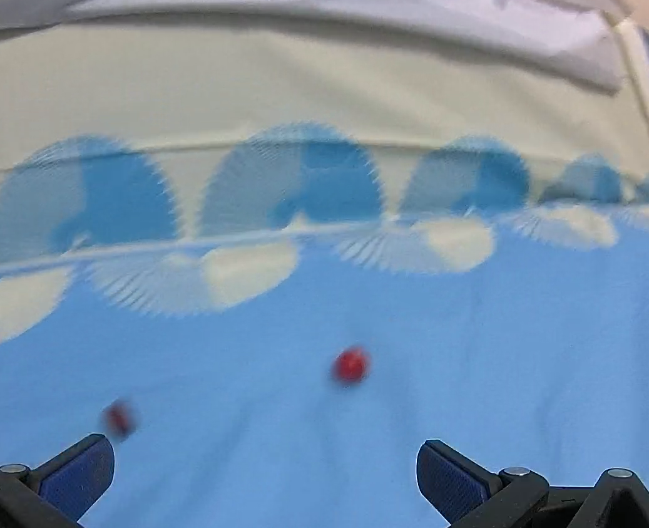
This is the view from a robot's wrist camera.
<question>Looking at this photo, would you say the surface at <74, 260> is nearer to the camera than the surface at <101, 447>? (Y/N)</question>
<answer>N</answer>
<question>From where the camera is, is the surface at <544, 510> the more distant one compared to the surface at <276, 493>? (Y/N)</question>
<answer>N</answer>
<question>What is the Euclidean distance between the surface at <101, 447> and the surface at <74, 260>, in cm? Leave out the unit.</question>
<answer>53.9</answer>
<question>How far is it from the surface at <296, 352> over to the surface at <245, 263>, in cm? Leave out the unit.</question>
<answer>19.2</answer>
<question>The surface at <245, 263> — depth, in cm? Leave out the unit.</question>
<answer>59.4</answer>
